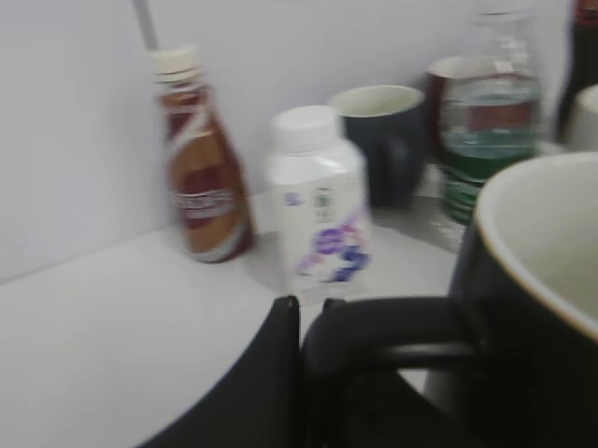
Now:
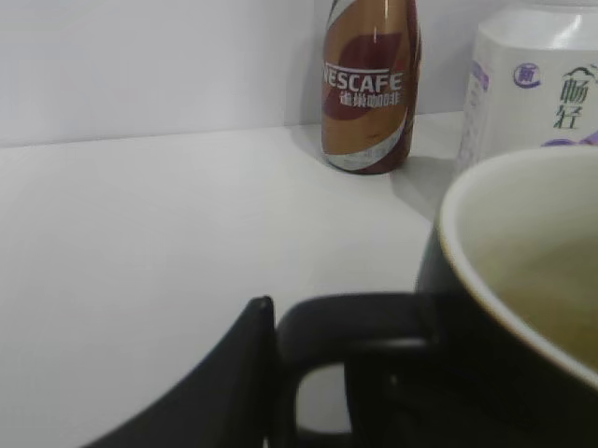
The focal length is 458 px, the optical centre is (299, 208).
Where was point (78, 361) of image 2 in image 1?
out of view
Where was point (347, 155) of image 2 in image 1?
[207, 251]
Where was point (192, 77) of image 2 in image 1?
[69, 214]
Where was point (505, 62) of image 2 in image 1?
[277, 192]
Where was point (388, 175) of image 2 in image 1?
[241, 258]
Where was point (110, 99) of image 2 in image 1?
out of view
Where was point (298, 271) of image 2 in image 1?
[182, 359]
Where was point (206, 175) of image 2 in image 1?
[98, 295]
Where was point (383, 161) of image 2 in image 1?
[234, 249]
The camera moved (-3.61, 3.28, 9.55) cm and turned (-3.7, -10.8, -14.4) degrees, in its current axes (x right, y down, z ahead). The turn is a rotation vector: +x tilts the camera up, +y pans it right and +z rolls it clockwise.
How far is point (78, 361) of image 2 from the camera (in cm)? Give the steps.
Match in image 1: out of view, so can't triangulate
Estimated depth ~ 16.6 cm
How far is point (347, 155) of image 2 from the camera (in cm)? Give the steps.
Match in image 1: (207, 251)
Lens distortion: small
With the camera's turn undone = (207, 251) rotated by (3.7, 10.8, 14.4) degrees = (290, 208)
Shift in x = 290 - 347 = -57 px
Pixels from centre = 290 - 299 = -9 px
Depth = (focal length * move right - pixels from centre * move ahead) / shift = (458 * (-3.61) - (-9) * 9.55) / (-57) = (-1653.38 - (-85.95)) / (-57) = -1567.43 / (-57) = 27.5 cm
